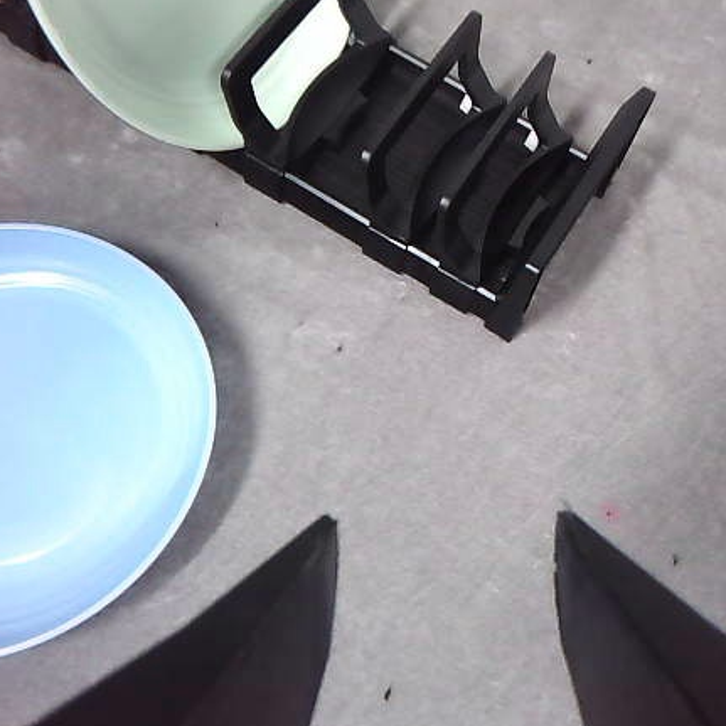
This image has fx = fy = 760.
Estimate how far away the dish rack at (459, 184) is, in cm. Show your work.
Actual span ≈ 17.5 cm
Edge pixels: (264, 24), (579, 215)
Apparent span = √((579 - 264)² + (215 - 24)²) = 368 px
Depth = focal length · actual span / apparent span = 760 · 17.5 / 368 = 36.1 cm
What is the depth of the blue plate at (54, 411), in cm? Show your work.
Actual span ≈ 19.0 cm
Edge pixels: (53, 228), (53, 635)
Apparent span = 635 - 228 = 407 px
Depth = focal length · actual span / apparent span = 760 · 19.0 / 407 = 35.5 cm
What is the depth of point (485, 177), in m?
0.393
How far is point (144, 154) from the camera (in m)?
0.420
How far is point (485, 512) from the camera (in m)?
0.367
